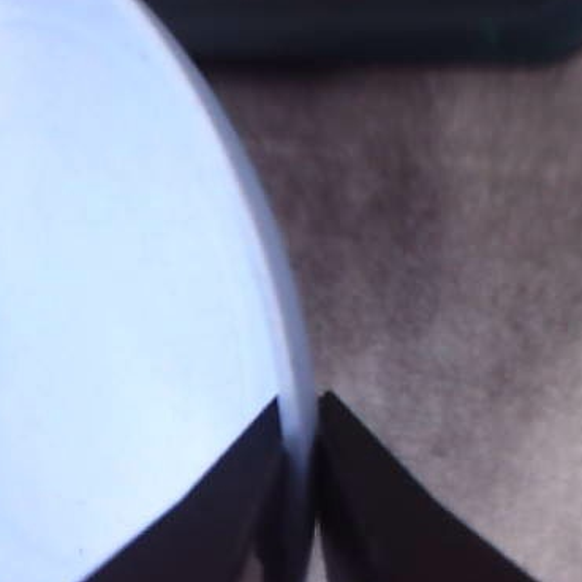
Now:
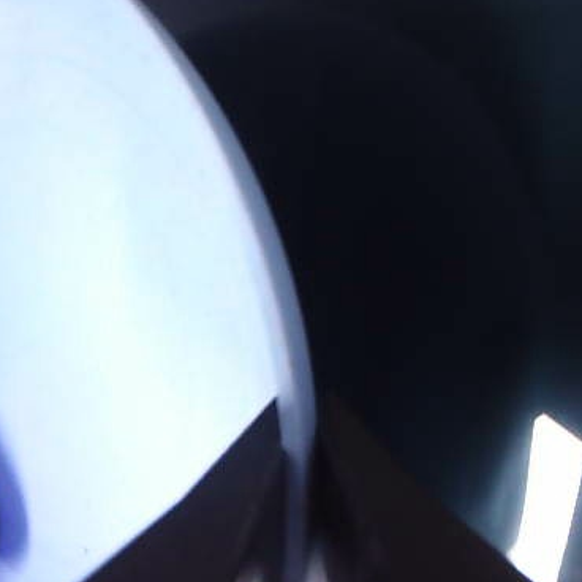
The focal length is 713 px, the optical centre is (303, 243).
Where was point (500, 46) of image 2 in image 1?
out of view
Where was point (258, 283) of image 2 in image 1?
moved
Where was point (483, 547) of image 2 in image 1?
on the gripper
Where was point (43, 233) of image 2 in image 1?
out of view
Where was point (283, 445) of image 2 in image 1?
on the gripper
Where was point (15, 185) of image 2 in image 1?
out of view
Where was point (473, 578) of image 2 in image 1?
on the gripper
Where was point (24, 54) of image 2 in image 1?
out of view
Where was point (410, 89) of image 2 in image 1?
out of view
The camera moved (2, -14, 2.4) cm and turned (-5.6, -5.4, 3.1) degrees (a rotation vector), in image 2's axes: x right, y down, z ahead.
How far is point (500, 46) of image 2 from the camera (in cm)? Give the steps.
Match in image 1: out of view, so can't triangulate
Depth by eye ≈ 13.6 cm
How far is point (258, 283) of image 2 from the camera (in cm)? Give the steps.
Match in image 1: it moved, so can't triangulate
Depth by eye ≈ 10.1 cm
